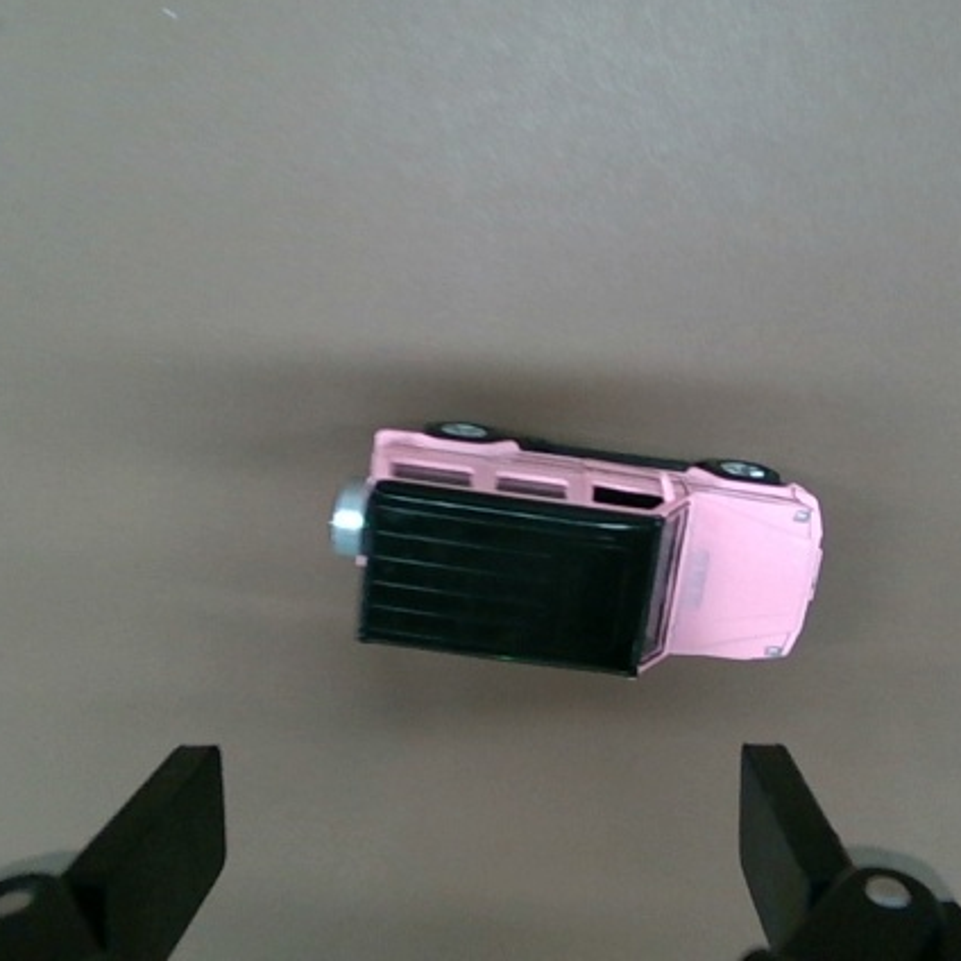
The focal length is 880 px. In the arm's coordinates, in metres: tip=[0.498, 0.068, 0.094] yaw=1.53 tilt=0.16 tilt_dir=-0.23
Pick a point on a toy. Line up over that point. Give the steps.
Toy: at (579, 574)
Where the gripper would land: (503, 628)
Error right in the picture: about 0.019 m
Error up in the picture: about 0.014 m
Picture right, in the arm's axes = (cos(yaw), sin(yaw)) = (cos(1.53), sin(1.53)) = (0.041, 0.999)
Picture up, in the arm's axes = (-sin(yaw), cos(yaw)) = (-0.999, 0.041)
Move = error right * picture right + error up * picture up = 0.019 * (0.041, 0.999) + 0.014 * (-0.999, 0.041) = (-0.013, 0.020) m
Target = tip + move = (0.498, 0.068) + (-0.013, 0.020) = (0.485, 0.088) m
Length of the move = sqrt((-0.013)^2 + 0.020^2) = 0.024 m
Lined up to begin with (within 0.02 m)? 0.024 >= 0.02, so no
